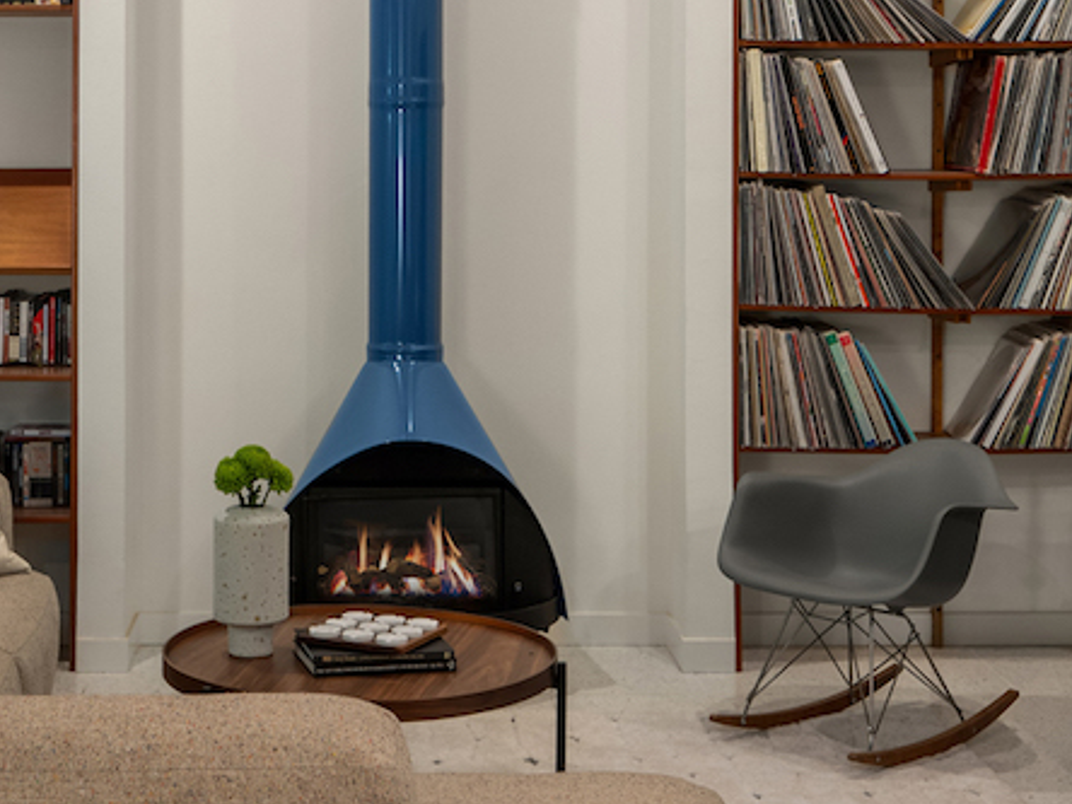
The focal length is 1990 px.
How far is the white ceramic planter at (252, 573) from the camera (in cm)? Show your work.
Edge pixels: (252, 506), (251, 658)
Physical size ~ 28.2 cm
Apparent size = sqrt((252 - 251)**2 + (658 - 506)**2) = 152 px
Depth = focal length * physical size / apparent size = 1990 * 28.2 / 152 = 369.2 cm
